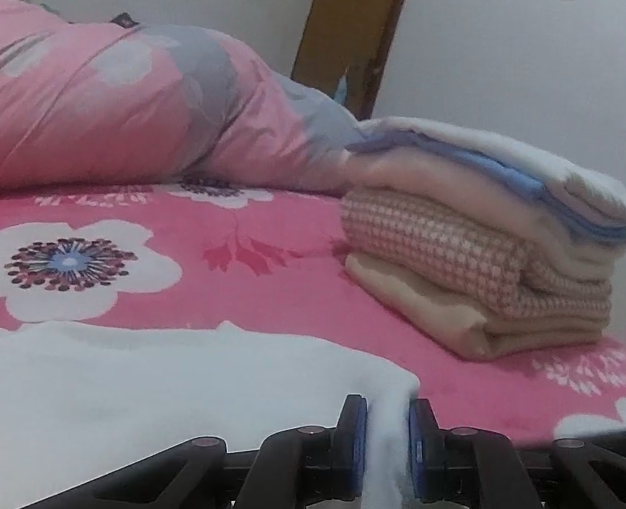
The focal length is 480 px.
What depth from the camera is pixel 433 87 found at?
1762mm

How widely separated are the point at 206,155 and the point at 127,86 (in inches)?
8.29

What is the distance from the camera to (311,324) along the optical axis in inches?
16.58

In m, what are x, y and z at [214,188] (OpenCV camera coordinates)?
(-0.173, -0.116, 0.830)

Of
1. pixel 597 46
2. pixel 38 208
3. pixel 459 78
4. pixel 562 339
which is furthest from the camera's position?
pixel 459 78

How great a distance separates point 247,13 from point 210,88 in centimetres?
197.9

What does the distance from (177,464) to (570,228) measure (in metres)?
0.418

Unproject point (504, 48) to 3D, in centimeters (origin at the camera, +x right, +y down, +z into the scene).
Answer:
(63.2, -72.7, 147.3)

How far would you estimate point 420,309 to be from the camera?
1.502ft

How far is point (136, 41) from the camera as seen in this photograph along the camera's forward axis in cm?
66.3

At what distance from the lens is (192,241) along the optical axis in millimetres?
556

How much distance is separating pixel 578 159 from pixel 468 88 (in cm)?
53.5

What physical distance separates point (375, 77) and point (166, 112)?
155.4 centimetres

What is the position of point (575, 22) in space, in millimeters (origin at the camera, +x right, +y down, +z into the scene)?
(783, -755, 1232)

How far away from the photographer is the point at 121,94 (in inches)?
23.87

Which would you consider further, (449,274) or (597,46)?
(597,46)

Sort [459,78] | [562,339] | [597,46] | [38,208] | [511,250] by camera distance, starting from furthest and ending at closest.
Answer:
[459,78]
[597,46]
[38,208]
[562,339]
[511,250]

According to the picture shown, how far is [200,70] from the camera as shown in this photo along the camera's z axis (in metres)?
0.717

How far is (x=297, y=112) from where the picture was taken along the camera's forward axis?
0.918 m

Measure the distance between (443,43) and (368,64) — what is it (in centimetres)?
41.0

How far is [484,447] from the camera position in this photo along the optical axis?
0.085 meters

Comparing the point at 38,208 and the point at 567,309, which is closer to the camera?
the point at 567,309

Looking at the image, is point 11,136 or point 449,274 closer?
point 449,274
